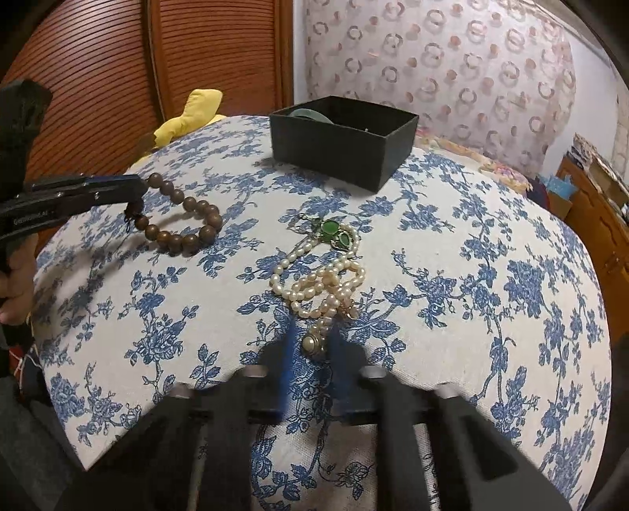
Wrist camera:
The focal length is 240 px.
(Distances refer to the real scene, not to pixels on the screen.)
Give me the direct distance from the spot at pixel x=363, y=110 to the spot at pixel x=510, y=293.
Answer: 0.272 m
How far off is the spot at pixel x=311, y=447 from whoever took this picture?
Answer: 0.090 m
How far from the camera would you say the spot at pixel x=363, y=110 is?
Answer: 0.267 m
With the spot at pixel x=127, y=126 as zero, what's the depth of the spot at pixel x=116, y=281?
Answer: -0.401 m
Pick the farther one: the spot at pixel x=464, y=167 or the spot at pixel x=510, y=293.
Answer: The spot at pixel x=464, y=167
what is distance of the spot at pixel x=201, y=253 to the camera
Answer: 0.167 m
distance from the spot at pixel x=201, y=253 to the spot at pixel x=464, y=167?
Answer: 0.330 m
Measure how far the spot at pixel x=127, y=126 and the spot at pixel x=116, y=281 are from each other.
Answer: 0.801 m
